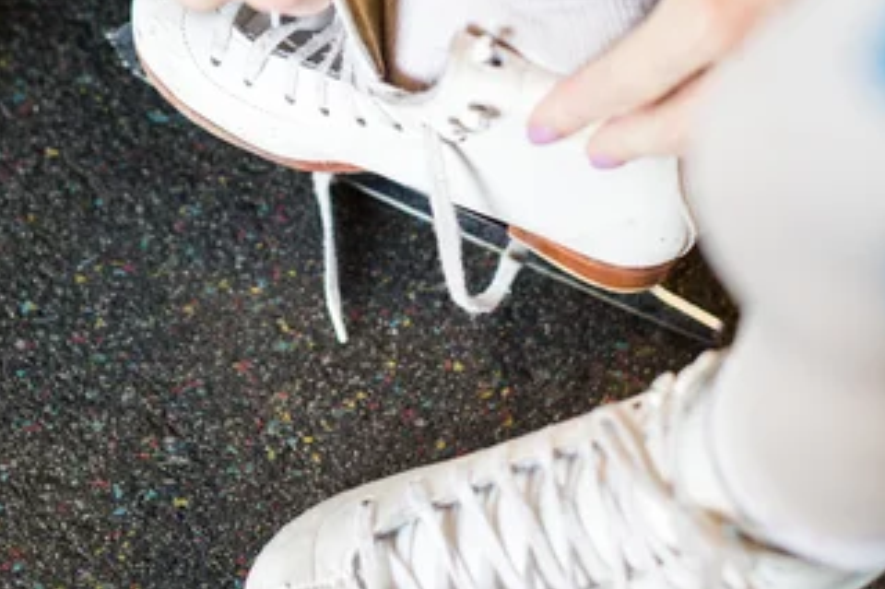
So which is further, the point at (867,241) or the point at (485,333)? point at (485,333)
Say the depth of the brown leather sole edge at (532,241). Report lengths in centimeters. Leave out the unit. 92.5
Between the point at (759,239) and the point at (560,175), what's closest to the camera? point at (759,239)
Report the point-to-point distance between the point at (485,333) and the brown leather sole edge at (532,241). Report lengths in centimeters. Leave out the unit. 6.0
